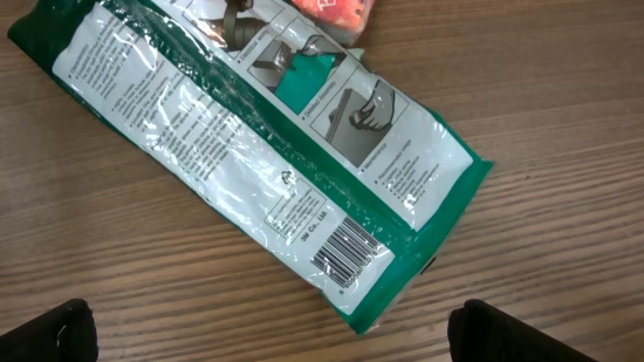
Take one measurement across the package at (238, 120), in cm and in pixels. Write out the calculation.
True size ≈ 12.0 cm
Endpoints: (186, 183), (315, 27)
Size in the image = √((315 − 186)² + (183 − 27)²) = 202 px
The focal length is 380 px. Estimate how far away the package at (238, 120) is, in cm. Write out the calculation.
Depth = focal length × true size ÷ size in the image = 380 × 12.0 ÷ 202 = 22.6 cm
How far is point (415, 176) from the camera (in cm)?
23.2
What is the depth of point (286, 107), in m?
0.217
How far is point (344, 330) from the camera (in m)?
0.263
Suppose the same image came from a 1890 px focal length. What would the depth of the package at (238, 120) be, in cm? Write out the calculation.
Depth = focal length × true size ÷ size in the image = 1890 × 12.0 ÷ 202 = 112.3 cm
